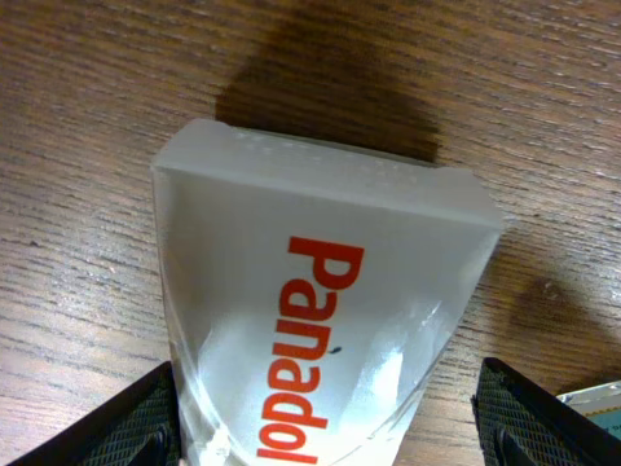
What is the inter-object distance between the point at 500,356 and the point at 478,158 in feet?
0.18

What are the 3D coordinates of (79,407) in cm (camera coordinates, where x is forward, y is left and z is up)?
(12.7, 6.8, -5.1)

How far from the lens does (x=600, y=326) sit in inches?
3.92

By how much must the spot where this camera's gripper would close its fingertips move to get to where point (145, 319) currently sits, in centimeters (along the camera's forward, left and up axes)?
(1.3, 4.6, 1.2)

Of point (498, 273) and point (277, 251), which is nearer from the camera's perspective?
point (277, 251)

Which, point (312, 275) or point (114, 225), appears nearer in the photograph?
point (312, 275)

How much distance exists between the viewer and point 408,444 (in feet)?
0.41

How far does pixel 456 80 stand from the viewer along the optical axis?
75 mm

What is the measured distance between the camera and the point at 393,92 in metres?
0.08

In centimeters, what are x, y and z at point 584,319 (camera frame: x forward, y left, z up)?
(9.9, -6.8, -2.1)

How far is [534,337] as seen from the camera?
0.10m

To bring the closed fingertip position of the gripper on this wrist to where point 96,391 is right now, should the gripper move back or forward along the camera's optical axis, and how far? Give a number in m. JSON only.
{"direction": "forward", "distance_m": 0.028}

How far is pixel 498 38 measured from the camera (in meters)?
0.07

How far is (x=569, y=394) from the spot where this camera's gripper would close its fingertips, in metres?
0.07

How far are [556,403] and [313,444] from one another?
4.5cm

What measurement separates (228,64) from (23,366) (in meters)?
0.10

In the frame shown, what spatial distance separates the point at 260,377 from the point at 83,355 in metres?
0.07

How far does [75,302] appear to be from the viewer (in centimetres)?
10.7

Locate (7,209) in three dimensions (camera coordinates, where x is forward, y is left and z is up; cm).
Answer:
(9.5, 6.6, 0.5)

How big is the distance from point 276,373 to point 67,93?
6.5 centimetres

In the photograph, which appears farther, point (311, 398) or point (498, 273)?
point (498, 273)

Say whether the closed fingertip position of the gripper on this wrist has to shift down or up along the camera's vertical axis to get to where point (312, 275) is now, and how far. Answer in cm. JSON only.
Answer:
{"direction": "up", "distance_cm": 2.8}

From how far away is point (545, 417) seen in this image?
0.07m

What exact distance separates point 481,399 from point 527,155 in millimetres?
54

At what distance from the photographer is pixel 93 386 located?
122 mm
